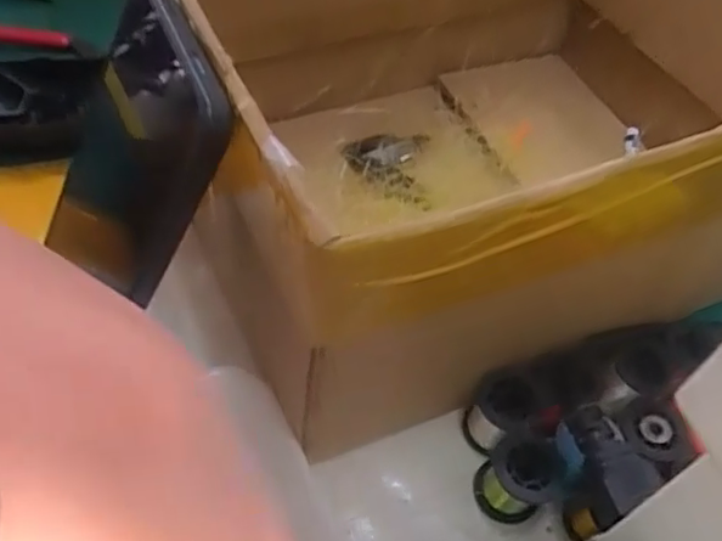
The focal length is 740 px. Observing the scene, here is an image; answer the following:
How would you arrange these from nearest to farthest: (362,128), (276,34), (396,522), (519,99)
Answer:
(396,522)
(276,34)
(362,128)
(519,99)

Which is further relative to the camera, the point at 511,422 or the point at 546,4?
the point at 546,4

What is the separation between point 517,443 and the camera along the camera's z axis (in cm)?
28.6

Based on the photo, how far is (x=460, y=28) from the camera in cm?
42.3

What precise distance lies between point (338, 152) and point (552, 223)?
0.646 feet

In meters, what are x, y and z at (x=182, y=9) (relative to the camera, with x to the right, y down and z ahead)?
(-0.056, -0.082, 0.229)

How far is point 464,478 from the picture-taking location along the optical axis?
30.2 centimetres

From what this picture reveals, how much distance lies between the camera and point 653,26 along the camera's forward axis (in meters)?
0.410

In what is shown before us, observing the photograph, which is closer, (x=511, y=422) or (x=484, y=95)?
(x=511, y=422)

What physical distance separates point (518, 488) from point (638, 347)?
0.081m

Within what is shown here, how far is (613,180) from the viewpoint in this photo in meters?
0.212

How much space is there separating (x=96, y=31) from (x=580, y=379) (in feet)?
1.135

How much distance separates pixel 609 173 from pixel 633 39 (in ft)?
0.820

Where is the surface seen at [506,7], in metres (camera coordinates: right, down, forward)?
(0.084, -0.151, 0.431)

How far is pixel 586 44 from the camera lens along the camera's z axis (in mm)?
450

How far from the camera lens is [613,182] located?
213mm

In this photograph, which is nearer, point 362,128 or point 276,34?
point 276,34

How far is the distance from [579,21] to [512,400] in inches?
10.08

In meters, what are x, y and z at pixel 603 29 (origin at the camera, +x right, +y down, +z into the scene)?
(0.140, -0.139, 0.433)

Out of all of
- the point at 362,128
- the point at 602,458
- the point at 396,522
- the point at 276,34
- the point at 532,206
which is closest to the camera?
the point at 532,206

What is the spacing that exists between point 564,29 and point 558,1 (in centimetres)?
2.1

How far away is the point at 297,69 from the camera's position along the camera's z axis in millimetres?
386

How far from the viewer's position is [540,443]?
286 mm
